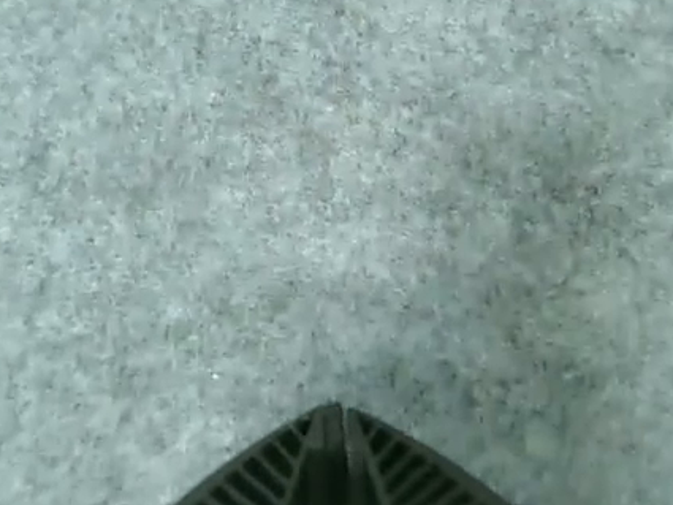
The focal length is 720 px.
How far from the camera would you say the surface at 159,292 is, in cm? about 14.8 cm
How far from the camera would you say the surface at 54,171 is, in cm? about 15.0 cm
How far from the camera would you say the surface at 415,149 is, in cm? about 15.3 cm
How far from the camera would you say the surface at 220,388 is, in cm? about 14.6 cm
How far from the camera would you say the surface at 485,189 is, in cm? about 15.2 cm
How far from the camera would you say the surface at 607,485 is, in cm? about 14.5 cm
